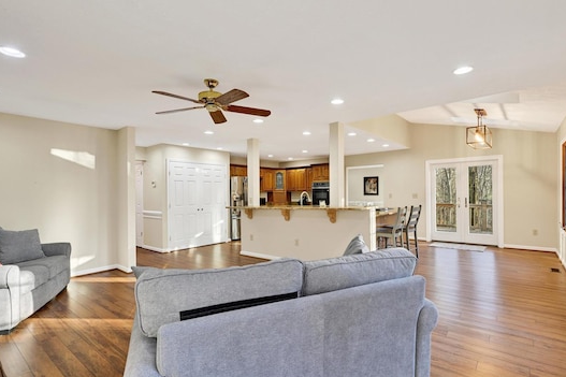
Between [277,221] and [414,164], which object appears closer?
[277,221]

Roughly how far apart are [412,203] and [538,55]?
563 centimetres

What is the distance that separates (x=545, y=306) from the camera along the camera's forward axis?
3.15m

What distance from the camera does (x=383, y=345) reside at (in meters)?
1.58

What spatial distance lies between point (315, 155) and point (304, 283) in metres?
7.90

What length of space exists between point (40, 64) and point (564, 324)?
16.5ft

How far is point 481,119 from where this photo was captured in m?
5.85

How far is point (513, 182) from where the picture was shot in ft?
20.7

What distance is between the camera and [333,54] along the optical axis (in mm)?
2490

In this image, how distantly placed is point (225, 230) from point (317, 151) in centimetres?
313

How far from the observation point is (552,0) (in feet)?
5.63

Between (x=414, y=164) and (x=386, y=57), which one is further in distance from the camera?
(x=414, y=164)

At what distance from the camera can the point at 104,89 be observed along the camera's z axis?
3349 mm

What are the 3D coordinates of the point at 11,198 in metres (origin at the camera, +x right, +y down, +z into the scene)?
(-3.51, 0.13, 4.40)

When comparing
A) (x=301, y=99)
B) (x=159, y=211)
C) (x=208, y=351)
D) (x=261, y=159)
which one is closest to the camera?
(x=208, y=351)

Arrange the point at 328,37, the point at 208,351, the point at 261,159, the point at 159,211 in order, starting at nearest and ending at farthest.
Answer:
the point at 208,351
the point at 328,37
the point at 159,211
the point at 261,159

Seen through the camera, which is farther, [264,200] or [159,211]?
[264,200]

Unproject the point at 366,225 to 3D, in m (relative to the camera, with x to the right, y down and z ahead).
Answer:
(1.23, 0.54, 4.60)

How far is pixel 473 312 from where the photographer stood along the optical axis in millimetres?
3062

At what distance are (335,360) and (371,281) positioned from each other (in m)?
0.44

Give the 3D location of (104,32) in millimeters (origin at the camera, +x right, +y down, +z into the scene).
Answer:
(-1164, -1021, 2206)

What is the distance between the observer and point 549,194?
593cm

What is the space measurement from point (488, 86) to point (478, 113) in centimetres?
260
